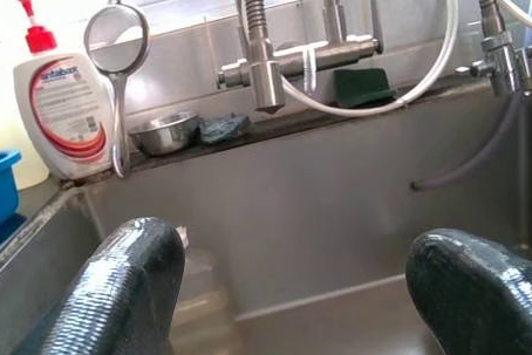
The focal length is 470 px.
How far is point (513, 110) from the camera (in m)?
0.538
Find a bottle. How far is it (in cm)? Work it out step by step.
Position in the image: (63, 101)
Opposite edges: (31, 2), (89, 175)
Size in pixels = sqrt((89 - 31)**2 + (175 - 2)**2) = 182 px
Physical size ~ 18.8 cm
Depth = focal length * physical size / size in pixels = 470 * 18.8 / 182 = 48.5 cm
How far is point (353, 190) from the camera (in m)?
0.560
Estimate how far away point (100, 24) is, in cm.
52.6
